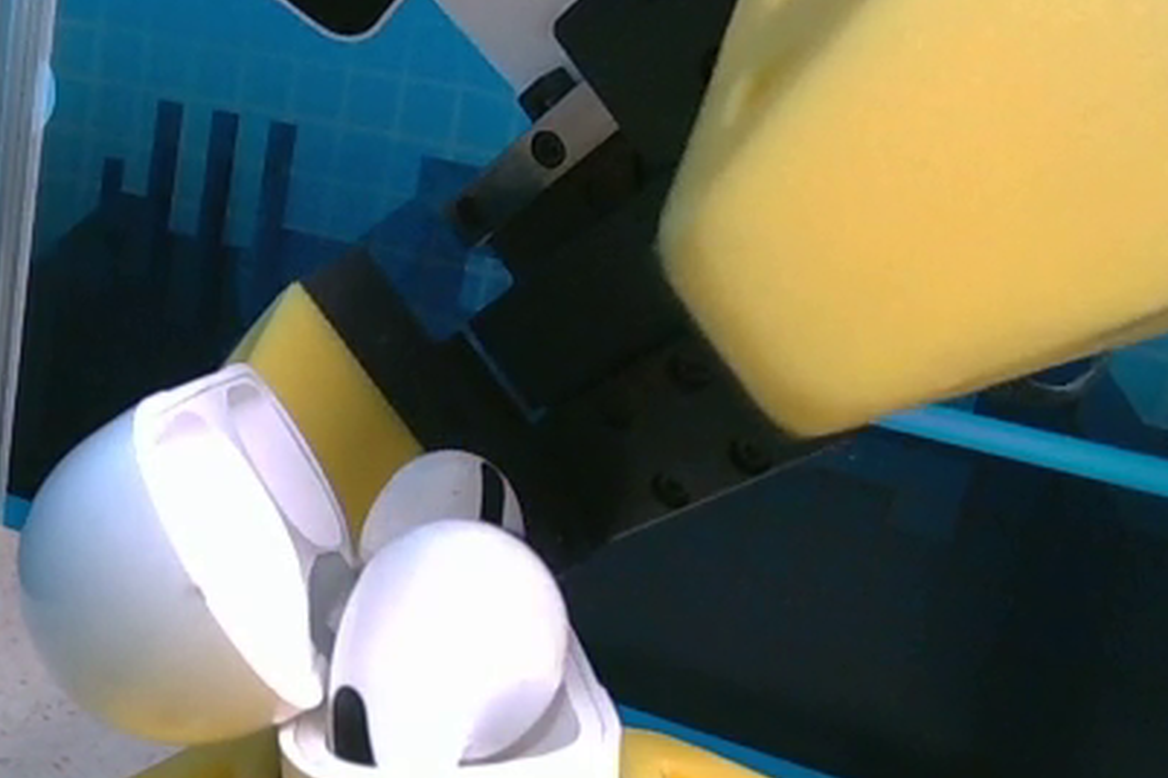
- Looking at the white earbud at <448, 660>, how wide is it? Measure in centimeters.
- 1.4 centimeters.
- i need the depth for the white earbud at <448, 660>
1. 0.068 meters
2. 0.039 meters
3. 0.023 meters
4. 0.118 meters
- 1.
